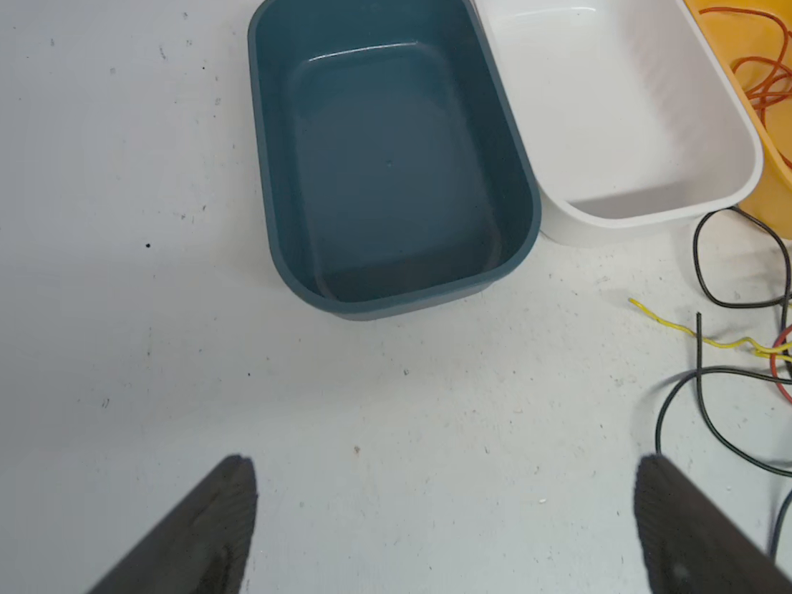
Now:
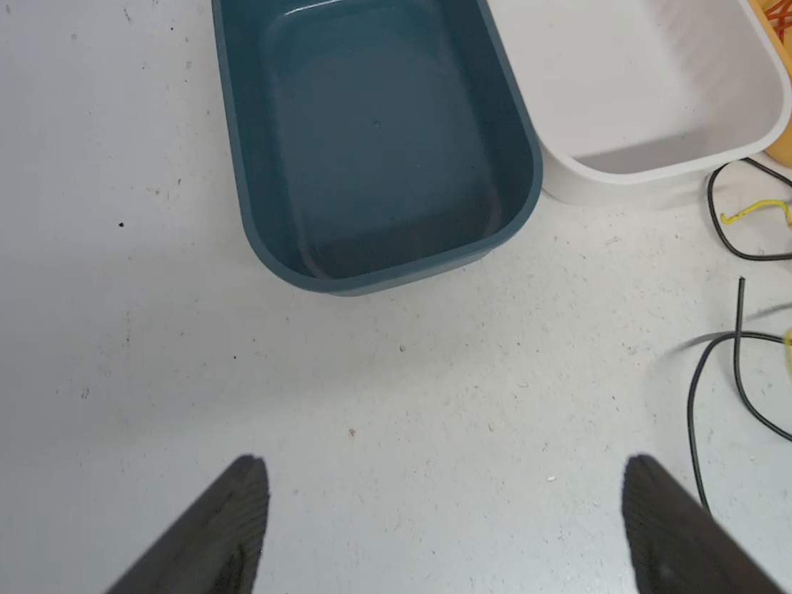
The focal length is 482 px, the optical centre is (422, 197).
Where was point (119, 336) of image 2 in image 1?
[141, 349]
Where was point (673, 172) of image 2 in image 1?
[657, 219]
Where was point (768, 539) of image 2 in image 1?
hidden
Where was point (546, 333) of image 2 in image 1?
[540, 363]
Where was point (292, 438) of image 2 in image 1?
[299, 453]
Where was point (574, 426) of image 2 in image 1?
[565, 453]
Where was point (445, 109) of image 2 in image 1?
[451, 152]
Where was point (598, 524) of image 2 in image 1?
[585, 547]
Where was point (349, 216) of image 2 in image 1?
[360, 247]
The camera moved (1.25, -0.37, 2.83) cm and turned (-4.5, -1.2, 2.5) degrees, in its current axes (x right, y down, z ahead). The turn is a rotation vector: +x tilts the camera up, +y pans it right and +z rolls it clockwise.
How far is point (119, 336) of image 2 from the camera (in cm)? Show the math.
Match in image 1: (141, 349)
Lens distortion: small, but non-square pixels can throw off triangulation
Depth by eye ≈ 28.9 cm
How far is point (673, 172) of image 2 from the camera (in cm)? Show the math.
Match in image 1: (657, 219)
Lens distortion: small
Corrected for the turn = (657, 219) rotated by (4.5, 1.2, -2.5) degrees = (670, 171)
Parallax in x = 670 - 673 = -3 px, too small to triangulate
Depth by eye ≈ 27.7 cm
